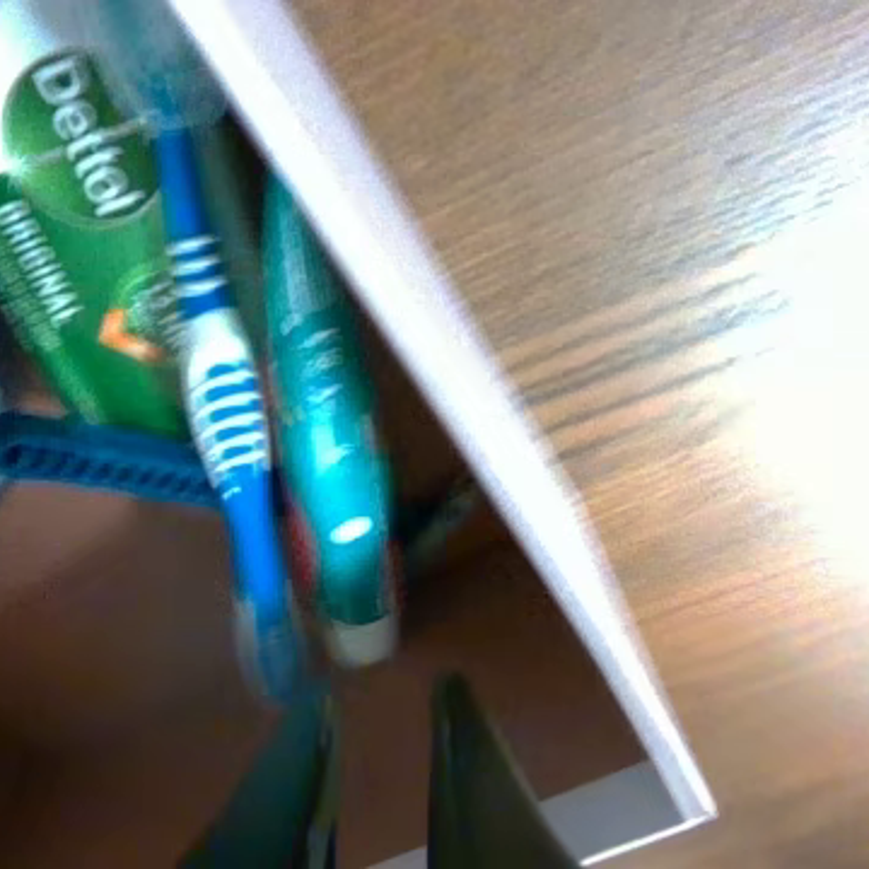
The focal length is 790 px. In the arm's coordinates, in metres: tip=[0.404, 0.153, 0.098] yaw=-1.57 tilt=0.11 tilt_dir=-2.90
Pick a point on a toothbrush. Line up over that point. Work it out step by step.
Toothbrush: pixel (158, 61)
Going straight down, the gripper lands at: (355, 437)
Offset right in the picture ≈ -0.032 m
Offset up in the picture ≈ 0.065 m
Picture right, in the arm's axes = (cos(yaw), sin(yaw)) = (cos(-1.57), sin(-1.57)) = (0.001, -1.000)
Picture up, in the arm's axes = (-sin(yaw), cos(yaw)) = (1.000, 0.001)
Move = offset right * picture right + offset up * picture up = -0.032 * (0.001, -1.000) + 0.065 * (1.000, 0.001) = (0.065, 0.032) m
Goal = tip + move = (0.404, 0.153) + (0.065, 0.032) = (0.469, 0.185) m
Distance to move = sqrt(0.065^2 + 0.032^2) = 0.072 m
Lined up to begin with (within 0.02 m)? 0.072 >= 0.02, so no
